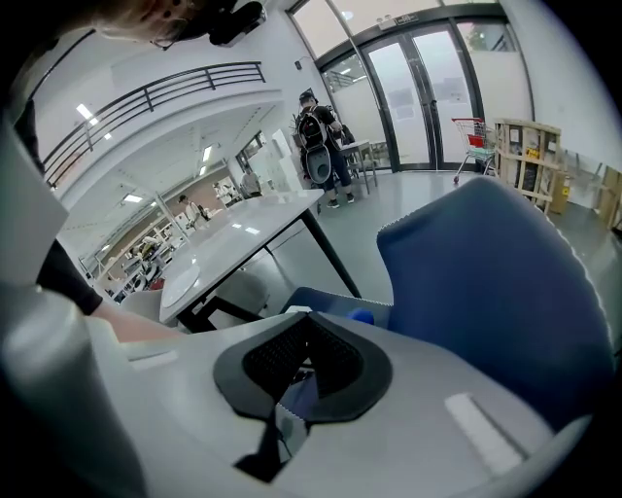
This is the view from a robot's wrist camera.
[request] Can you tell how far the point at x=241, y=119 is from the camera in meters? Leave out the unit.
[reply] 3.42
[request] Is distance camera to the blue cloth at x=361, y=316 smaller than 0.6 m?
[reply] Yep.
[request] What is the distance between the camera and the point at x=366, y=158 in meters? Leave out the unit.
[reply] 2.64
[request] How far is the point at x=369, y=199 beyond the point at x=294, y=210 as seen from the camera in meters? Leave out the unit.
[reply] 1.60
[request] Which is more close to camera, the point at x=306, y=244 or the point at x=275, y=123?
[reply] point at x=306, y=244
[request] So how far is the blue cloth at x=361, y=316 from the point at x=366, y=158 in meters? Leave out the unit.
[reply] 3.21
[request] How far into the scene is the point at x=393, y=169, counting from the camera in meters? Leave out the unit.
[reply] 2.58
